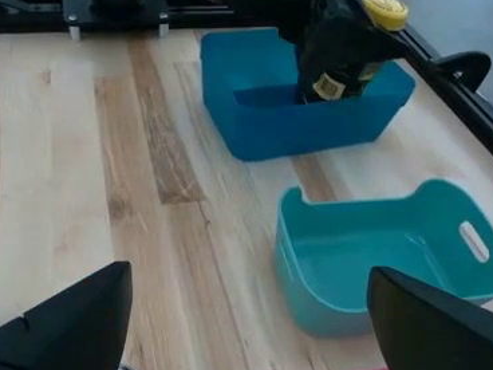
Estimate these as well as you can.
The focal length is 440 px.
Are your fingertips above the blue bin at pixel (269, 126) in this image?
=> No.
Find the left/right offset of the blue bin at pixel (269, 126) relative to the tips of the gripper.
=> Relative to the jaws, the side-to-side position of the blue bin at pixel (269, 126) is 3.8 centimetres to the right.
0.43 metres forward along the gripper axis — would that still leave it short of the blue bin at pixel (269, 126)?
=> No.
